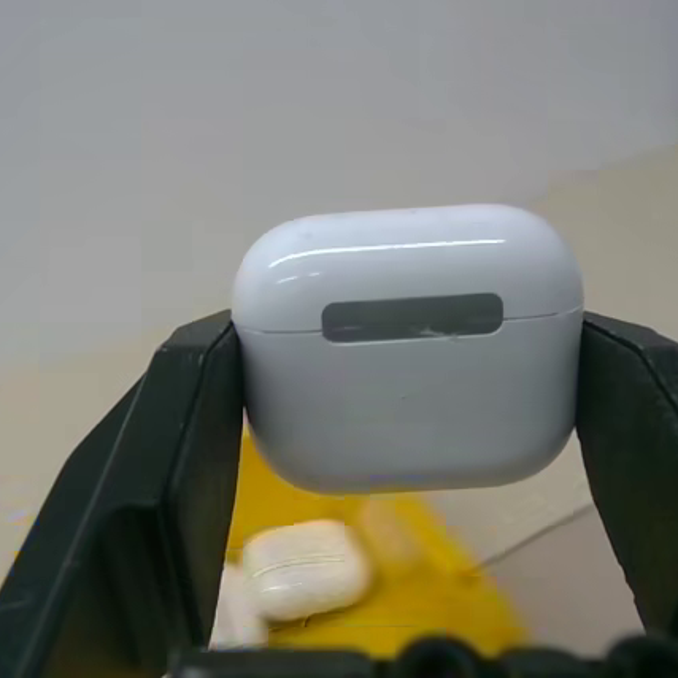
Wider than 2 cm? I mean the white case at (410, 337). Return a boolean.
True
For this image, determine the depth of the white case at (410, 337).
3.4 in
